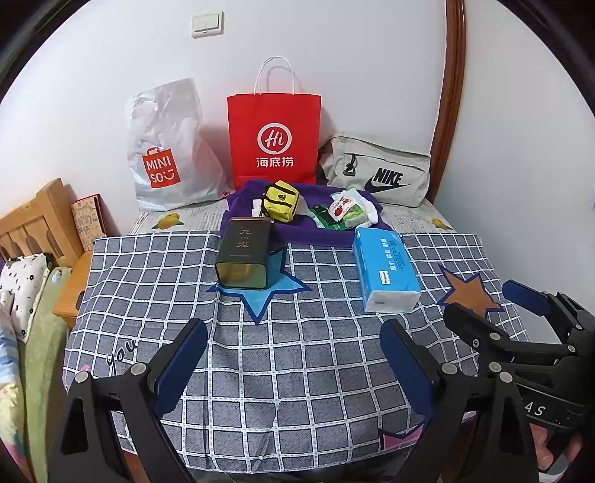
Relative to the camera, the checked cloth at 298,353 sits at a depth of 28.9cm.
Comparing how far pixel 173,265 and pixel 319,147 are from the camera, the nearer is pixel 173,265.
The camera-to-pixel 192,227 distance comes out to 48.6cm.
